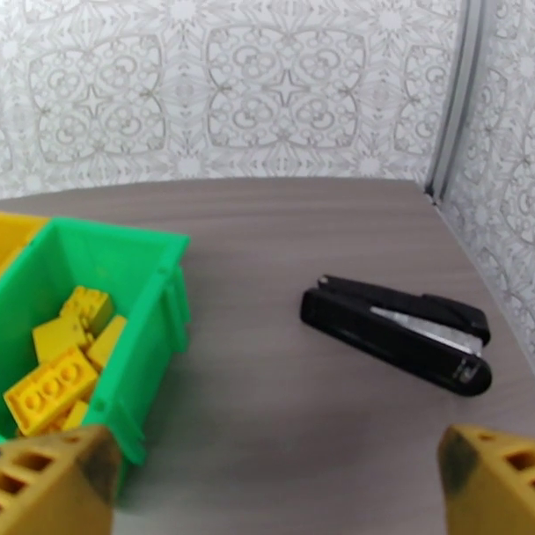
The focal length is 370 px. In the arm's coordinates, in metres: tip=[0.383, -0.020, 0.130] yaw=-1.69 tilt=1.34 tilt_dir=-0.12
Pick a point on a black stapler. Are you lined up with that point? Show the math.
Black stapler: at (397, 333)
Going straight down, the gripper lands at: (281, 523)
Offset right in the image ≈ 0.078 m
Offset up in the image ≈ 0.120 m
Image right, in the arm's axes = (cos(yaw), sin(yaw)) = (cos(-1.69), sin(-1.69)) = (-0.119, -0.993)
Image up, in the arm's axes = (-sin(yaw), cos(yaw)) = (0.993, -0.119)
Move = offset right × image right + offset up × image up = 0.078 × (-0.119, -0.993) + 0.120 × (0.993, -0.119) = (0.110, -0.092) m
Goal = tip + move = (0.383, -0.020) + (0.110, -0.092) = (0.493, -0.112) m
Distance to move = √(0.110² + (-0.092)²) = 0.143 m
Lined up (within 0.02 m)? 0.143 ≥ 0.02, so no
